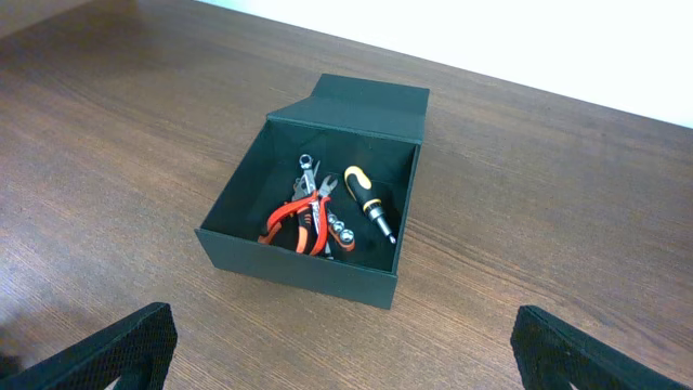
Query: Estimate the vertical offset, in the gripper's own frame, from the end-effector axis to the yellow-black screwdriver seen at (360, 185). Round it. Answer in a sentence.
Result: In the gripper's own frame, the vertical correction needed to align with the yellow-black screwdriver seen at (360, 185) is 0.11 meters down.
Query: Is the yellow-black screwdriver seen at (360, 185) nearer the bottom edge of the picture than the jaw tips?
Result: No.
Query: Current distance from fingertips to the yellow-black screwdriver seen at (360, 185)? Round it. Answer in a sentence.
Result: Distance from the claw tips to the yellow-black screwdriver seen at (360, 185) is estimated at 0.36 meters.
